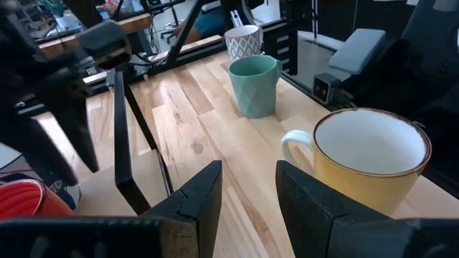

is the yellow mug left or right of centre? right
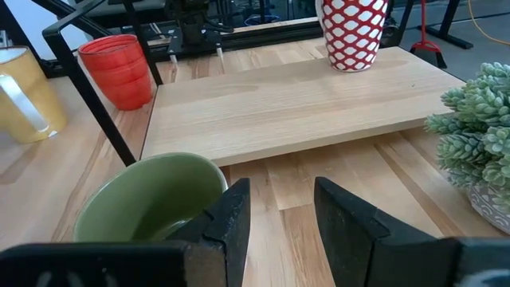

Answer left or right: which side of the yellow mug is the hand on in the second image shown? right
